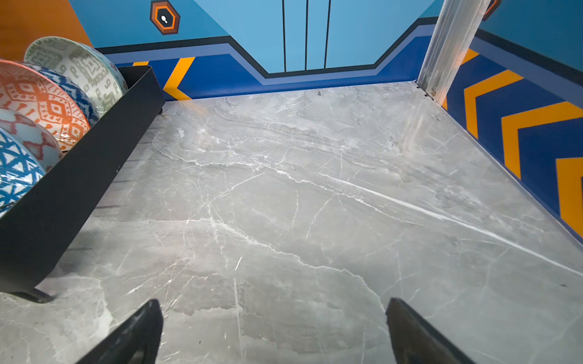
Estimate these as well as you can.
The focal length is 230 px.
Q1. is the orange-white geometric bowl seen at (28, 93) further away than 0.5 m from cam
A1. No

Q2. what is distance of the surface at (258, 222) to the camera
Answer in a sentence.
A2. The camera is separated from the surface at (258, 222) by 0.218 m.

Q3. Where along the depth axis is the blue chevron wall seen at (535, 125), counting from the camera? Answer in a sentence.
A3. Looking through the camera, the blue chevron wall seen at (535, 125) is about 0.294 m away.

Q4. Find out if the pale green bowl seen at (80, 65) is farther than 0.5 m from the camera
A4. No

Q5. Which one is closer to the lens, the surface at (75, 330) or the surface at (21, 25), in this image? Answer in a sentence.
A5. In the depth comparison of the surface at (75, 330) and the surface at (21, 25), the closer one is the surface at (75, 330).

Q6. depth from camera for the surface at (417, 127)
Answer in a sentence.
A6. Seen from the camera, the surface at (417, 127) lies at a depth of 0.320 m.

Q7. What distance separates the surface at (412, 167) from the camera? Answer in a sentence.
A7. The image puts the surface at (412, 167) at a depth of 0.268 m.

